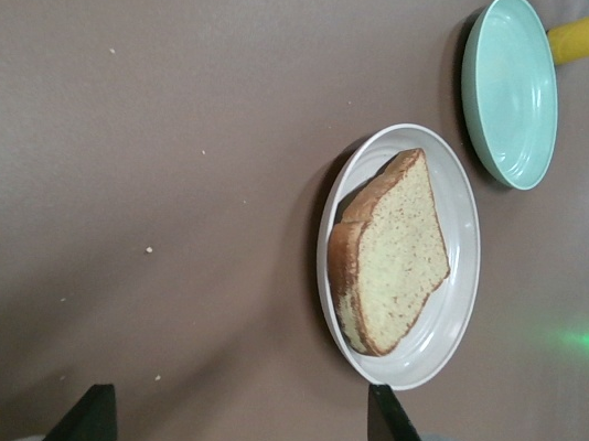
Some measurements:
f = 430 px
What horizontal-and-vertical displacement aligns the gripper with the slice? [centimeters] 8.9 cm right, then 3.2 cm up
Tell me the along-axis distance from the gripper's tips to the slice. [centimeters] 12.6 cm
